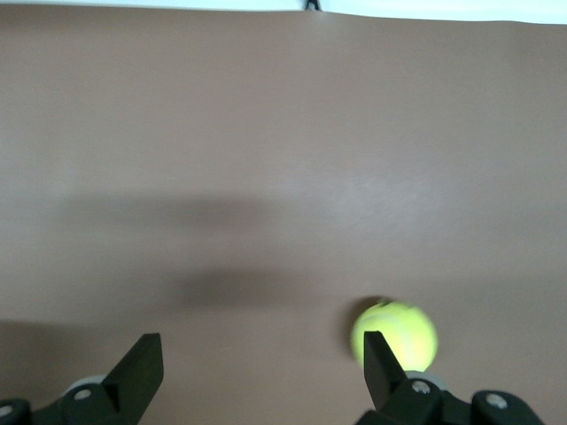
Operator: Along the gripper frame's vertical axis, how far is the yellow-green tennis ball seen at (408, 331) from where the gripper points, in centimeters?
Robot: The TCP, moving up or down in the gripper frame to center on the yellow-green tennis ball seen at (408, 331), needs to go 5.1 cm down.
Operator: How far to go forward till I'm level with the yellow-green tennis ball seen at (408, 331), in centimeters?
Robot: The yellow-green tennis ball seen at (408, 331) is 11.1 cm ahead.
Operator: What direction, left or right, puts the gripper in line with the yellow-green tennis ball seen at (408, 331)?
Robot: The yellow-green tennis ball seen at (408, 331)? right.
